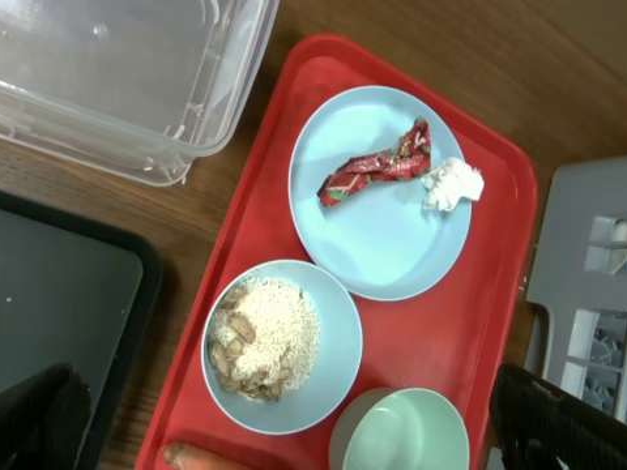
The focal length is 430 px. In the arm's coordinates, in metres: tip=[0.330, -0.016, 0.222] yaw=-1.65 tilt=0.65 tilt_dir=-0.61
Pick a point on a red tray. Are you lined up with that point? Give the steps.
Red tray: at (435, 333)
Going straight down, the gripper lands at: (172, 308)
Error right in the picture ≈ 0.241 m
Error up in the picture ≈ -0.027 m
Picture right, in the arm's axes = (cos(yaw), sin(yaw)) = (cos(-1.65), sin(-1.65)) = (-0.079, -0.997)
Picture up, in the arm's axes = (-sin(yaw), cos(yaw)) = (0.997, -0.079)
Move = error right · picture right + error up · picture up = 0.241 · (-0.079, -0.997) + (-0.027) · (0.997, -0.079) = (-0.046, -0.238) m
Goal = tip + move = (0.330, -0.016) + (-0.046, -0.238) = (0.284, -0.254) m
Length of the move = √((-0.046)² + (-0.238)²) = 0.242 m
Lined up (within 0.02 m)? 0.242 ≥ 0.02, so no
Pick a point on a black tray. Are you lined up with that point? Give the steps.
Black tray: at (15, 285)
Going straight down, the gripper lands at: (172, 308)
Error right in the picture ≈ -0.101 m
Error up in the picture ≈ 0.017 m
Picture right, in the arm's axes = (cos(yaw), sin(yaw)) = (cos(-1.65), sin(-1.65)) = (-0.079, -0.997)
Picture up, in the arm's axes = (-sin(yaw), cos(yaw)) = (0.997, -0.079)
Move = error right · picture right + error up · picture up = -0.101 · (-0.079, -0.997) + 0.017 · (0.997, -0.079) = (0.025, 0.099) m
Goal = tip + move = (0.330, -0.016) + (0.025, 0.099) = (0.355, 0.083) m
Length of the move = √(0.025² + 0.099²) = 0.102 m
Lined up (within 0.02 m)? 0.102 ≥ 0.02, so no
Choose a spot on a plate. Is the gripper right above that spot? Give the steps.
Plate: at (385, 243)
Going straight down, the gripper lands at: (172, 308)
Error right in the picture ≈ 0.182 m
Error up in the picture ≈ 0.055 m
Picture right, in the arm's axes = (cos(yaw), sin(yaw)) = (cos(-1.65), sin(-1.65)) = (-0.079, -0.997)
Picture up, in the arm's axes = (-sin(yaw), cos(yaw)) = (0.997, -0.079)
Move = error right · picture right + error up · picture up = 0.182 · (-0.079, -0.997) + 0.055 · (0.997, -0.079) = (0.040, -0.186) m
Goal = tip + move = (0.330, -0.016) + (0.040, -0.186) = (0.370, -0.202) m
Length of the move = √(0.040² + (-0.186)²) = 0.190 m
Lined up (within 0.02 m)? 0.190 ≥ 0.02, so no
